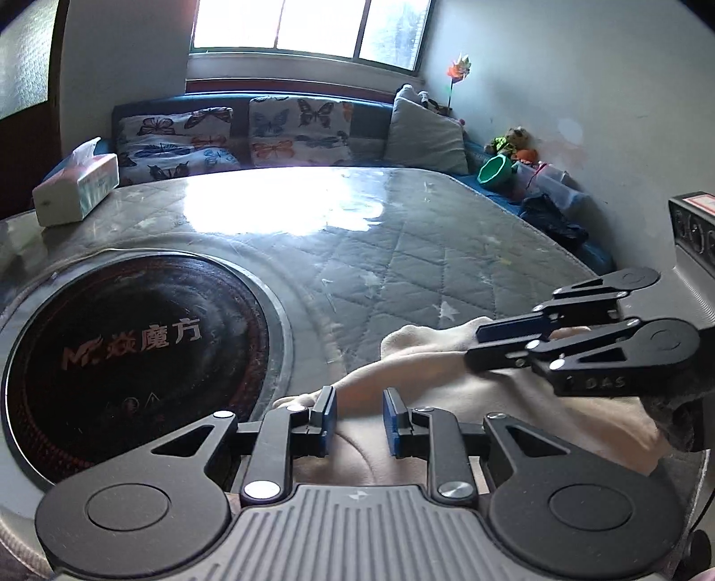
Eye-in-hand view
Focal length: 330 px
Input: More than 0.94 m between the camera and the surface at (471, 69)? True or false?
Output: true
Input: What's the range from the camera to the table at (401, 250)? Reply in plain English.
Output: The distance from the camera to the table at (401, 250) comes out to 0.358 m.
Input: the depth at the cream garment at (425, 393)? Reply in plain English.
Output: Seen from the camera, the cream garment at (425, 393) lies at a depth of 0.185 m.
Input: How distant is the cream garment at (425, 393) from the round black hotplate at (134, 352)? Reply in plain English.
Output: Measured point to point, the round black hotplate at (134, 352) and the cream garment at (425, 393) are 0.197 m apart.
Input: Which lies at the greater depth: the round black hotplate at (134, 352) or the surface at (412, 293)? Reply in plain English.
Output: Comparing the surface at (412, 293) and the round black hotplate at (134, 352), the more distant object is the surface at (412, 293).
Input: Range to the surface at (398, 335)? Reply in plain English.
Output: The camera sees the surface at (398, 335) at a depth of 0.223 m.
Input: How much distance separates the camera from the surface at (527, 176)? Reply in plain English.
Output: The distance from the camera to the surface at (527, 176) comes out to 1.705 m.
